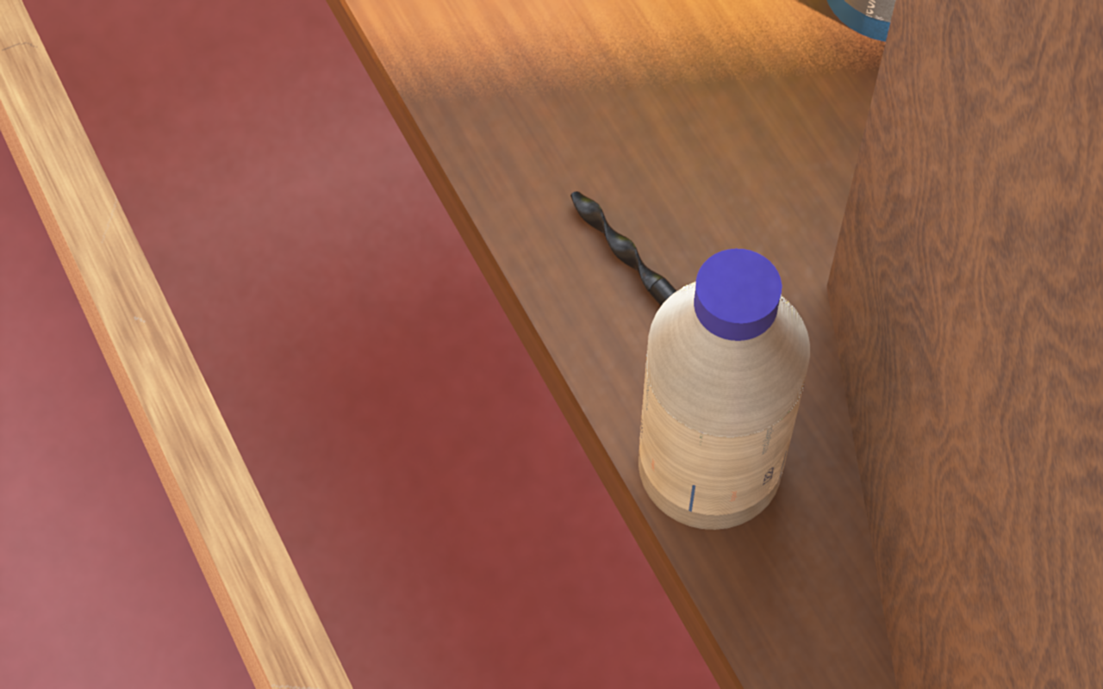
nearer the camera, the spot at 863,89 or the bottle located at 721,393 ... The bottle located at 721,393
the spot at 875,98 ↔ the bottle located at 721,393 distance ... 12 cm
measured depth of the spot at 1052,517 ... 53 cm
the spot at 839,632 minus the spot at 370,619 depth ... -96 cm
